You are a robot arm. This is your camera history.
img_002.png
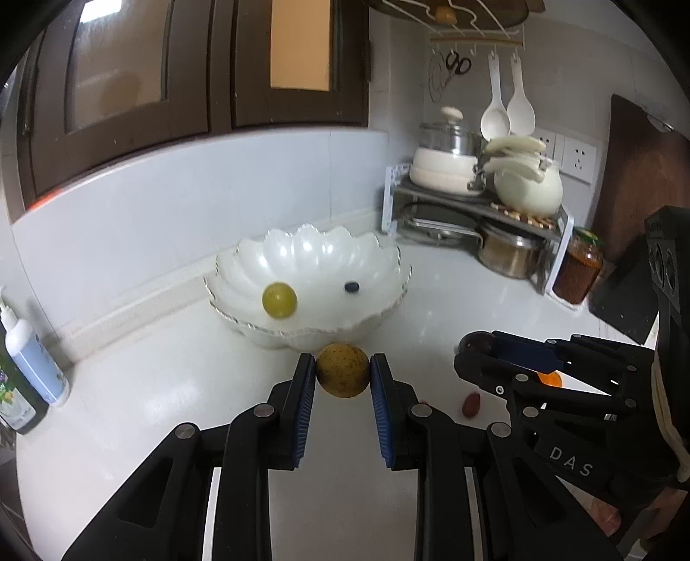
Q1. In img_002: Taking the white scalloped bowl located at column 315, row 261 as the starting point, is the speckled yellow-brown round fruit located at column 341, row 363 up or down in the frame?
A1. down

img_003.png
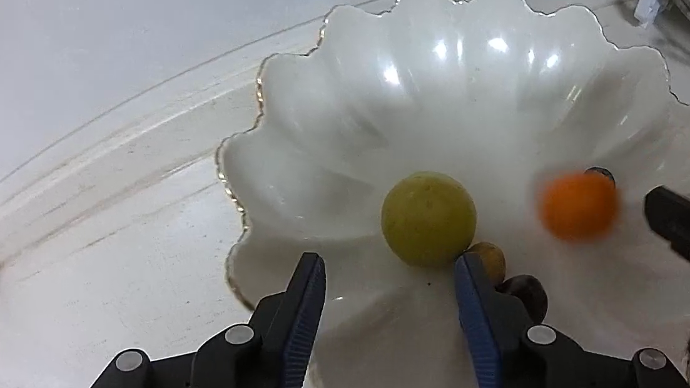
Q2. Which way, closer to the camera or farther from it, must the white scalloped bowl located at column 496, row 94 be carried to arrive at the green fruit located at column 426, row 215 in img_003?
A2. closer

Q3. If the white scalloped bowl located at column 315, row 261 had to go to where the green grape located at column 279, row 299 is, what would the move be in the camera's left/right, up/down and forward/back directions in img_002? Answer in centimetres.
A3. left 3.4 cm, down 6.3 cm, back 13.1 cm

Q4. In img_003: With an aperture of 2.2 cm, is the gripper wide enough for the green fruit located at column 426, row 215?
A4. no

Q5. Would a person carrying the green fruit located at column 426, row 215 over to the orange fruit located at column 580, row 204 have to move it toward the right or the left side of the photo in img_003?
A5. right

